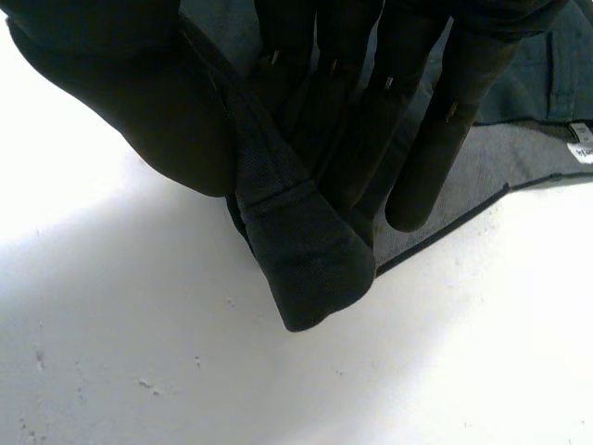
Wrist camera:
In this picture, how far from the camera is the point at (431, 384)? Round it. The camera is 15 centimetres from the point at (431, 384).
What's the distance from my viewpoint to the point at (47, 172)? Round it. About 13 centimetres.
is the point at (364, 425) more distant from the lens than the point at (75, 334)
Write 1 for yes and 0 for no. 1
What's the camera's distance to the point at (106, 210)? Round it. 13 centimetres from the camera.
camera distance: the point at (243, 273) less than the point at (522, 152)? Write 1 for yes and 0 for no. 1
